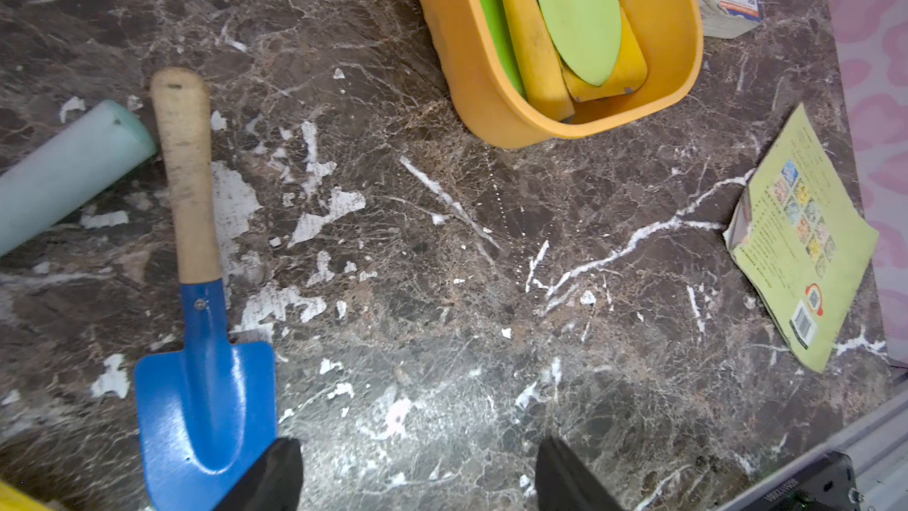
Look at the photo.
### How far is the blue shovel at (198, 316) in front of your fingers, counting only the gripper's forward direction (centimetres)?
8.3

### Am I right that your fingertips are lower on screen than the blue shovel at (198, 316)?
yes

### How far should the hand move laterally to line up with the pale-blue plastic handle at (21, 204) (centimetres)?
15.7 left

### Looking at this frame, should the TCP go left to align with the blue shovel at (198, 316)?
yes

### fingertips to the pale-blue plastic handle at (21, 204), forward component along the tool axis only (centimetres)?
7.9

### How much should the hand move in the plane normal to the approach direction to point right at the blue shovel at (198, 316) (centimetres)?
10.3 left, 2.2 down

